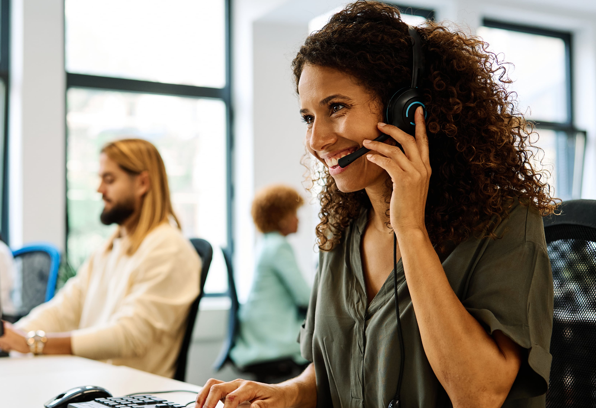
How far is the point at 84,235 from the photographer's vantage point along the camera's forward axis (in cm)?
439

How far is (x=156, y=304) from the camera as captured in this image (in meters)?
2.13

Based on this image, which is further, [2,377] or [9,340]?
[9,340]

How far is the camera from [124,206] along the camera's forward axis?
246 cm

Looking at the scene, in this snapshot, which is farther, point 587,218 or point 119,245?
point 119,245

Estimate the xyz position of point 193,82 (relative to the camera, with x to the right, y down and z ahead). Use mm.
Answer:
(-698, -804, 4796)

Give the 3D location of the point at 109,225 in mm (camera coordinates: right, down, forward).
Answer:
(-1001, 116, 3791)

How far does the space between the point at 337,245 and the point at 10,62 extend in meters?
3.46

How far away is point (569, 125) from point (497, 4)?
1250 mm

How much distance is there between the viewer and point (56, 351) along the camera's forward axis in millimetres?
1904

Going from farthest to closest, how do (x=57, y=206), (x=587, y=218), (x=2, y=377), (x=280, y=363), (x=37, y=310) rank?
(x=57, y=206), (x=280, y=363), (x=37, y=310), (x=2, y=377), (x=587, y=218)

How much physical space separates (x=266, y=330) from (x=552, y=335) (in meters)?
2.30

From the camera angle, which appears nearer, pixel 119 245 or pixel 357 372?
pixel 357 372

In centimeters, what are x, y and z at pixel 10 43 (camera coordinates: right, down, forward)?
(-170, -94, 419)

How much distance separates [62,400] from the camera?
3.59 ft

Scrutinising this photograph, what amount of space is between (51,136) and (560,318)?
347 cm

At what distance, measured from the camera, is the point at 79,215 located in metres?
4.36

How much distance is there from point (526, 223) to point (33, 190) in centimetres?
342

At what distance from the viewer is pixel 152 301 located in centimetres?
213

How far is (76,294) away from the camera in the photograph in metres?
2.49

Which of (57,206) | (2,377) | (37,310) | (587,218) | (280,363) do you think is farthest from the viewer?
(57,206)

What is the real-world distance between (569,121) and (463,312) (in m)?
5.64

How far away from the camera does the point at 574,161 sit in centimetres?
616
